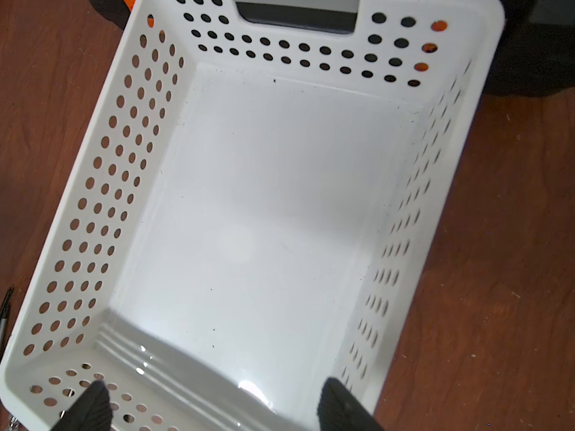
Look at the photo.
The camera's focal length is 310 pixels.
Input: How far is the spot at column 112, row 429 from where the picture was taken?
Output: 231 mm.
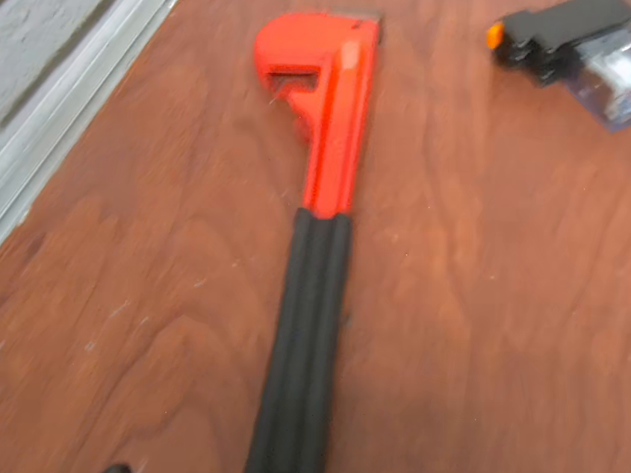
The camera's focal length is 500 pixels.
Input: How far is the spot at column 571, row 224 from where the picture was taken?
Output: 192 mm.
